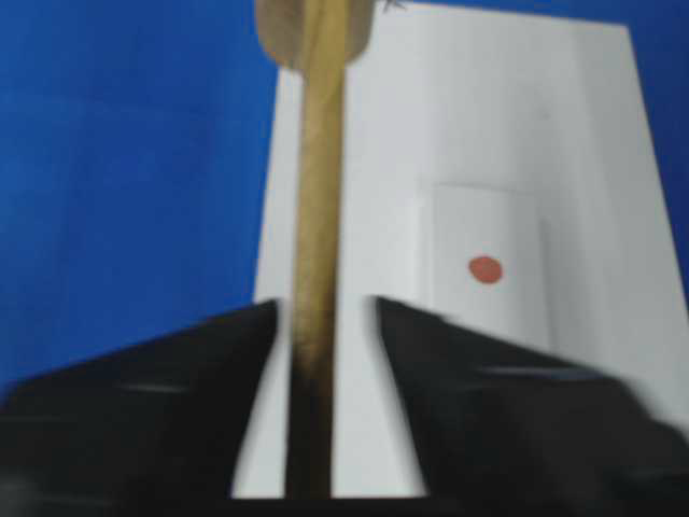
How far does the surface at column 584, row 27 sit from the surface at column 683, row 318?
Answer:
Estimated: 20 centimetres.
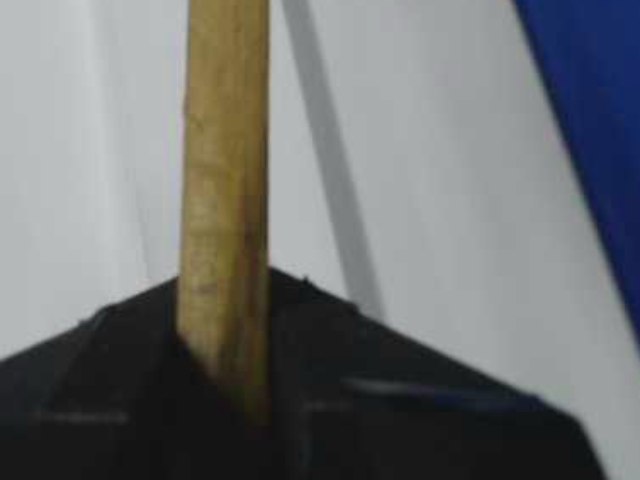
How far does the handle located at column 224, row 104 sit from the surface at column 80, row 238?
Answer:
Estimated: 23 centimetres.
